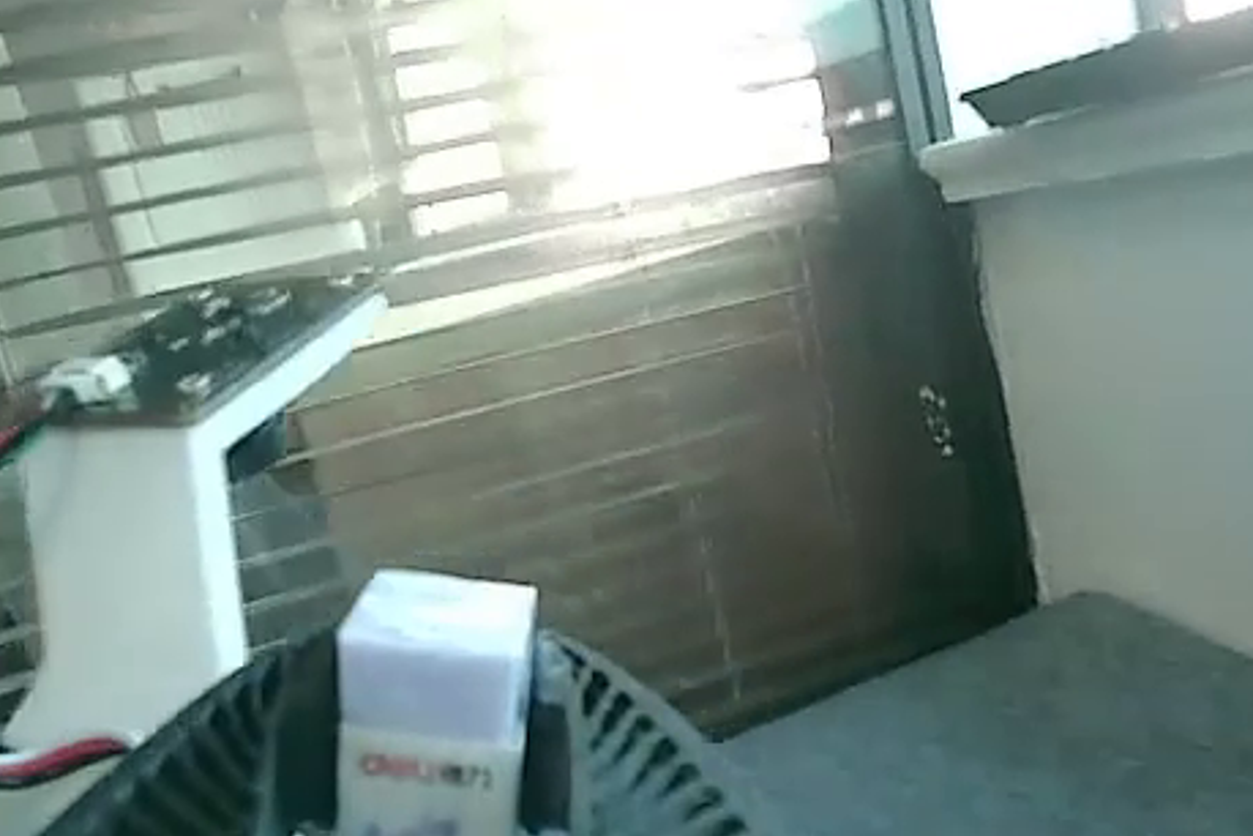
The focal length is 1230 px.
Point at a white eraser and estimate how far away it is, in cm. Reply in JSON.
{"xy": [429, 810], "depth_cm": 11.3}
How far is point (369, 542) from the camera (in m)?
0.652
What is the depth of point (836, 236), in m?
0.701
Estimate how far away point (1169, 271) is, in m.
0.567
